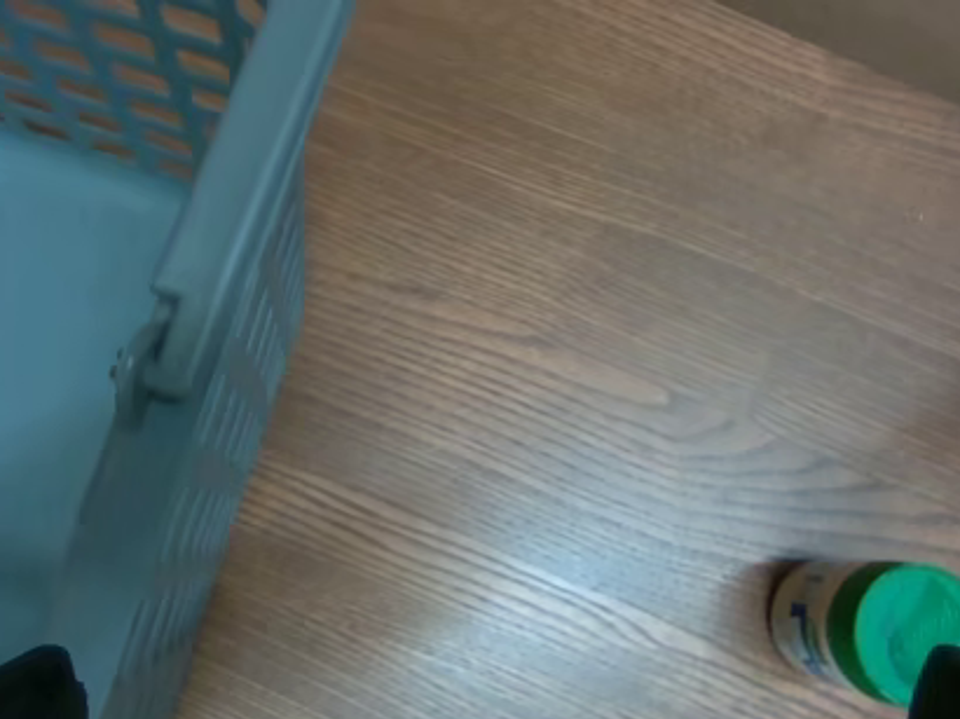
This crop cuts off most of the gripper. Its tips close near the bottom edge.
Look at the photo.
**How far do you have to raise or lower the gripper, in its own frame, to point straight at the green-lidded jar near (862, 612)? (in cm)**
down by 12.0 cm

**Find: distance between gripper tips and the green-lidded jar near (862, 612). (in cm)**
approx. 25.1 cm

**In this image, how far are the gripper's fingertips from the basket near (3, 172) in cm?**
approx. 44.8 cm

